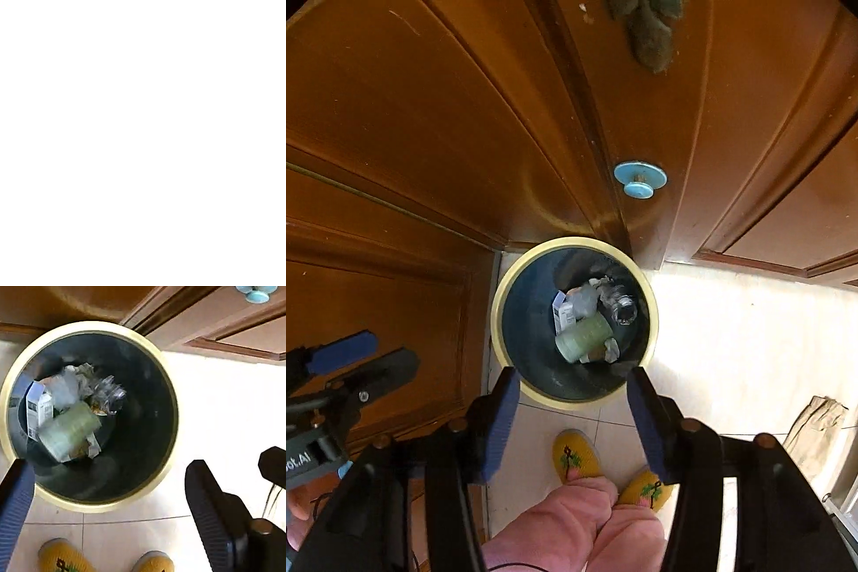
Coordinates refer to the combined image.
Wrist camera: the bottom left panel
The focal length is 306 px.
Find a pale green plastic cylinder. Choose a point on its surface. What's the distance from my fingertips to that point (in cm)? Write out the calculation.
Where the fingertips would meet: at (105, 469), depth ≈ 13.1 cm
Pale green plastic cylinder: at (69, 432), depth ≈ 51.6 cm
Forward = object depth - fingertip depth = 51.6 - 13.1 = 38.5 cm
Right of the fingertips ≈ -6.1 cm
Down from the fingertips ≈ 3.8 cm
Distance = sqrt(forward^2 + right^2 + down^2) = sqrt(38.5^2 + (-6.1)^2 + 3.8^2) = 39.2 cm
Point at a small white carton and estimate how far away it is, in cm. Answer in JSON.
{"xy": [38, 406], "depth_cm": 52.2}
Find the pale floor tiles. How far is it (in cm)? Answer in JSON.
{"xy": [230, 411], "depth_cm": 67.5}
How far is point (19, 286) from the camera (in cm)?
29.0
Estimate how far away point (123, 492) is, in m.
0.384
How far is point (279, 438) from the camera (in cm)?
71.7
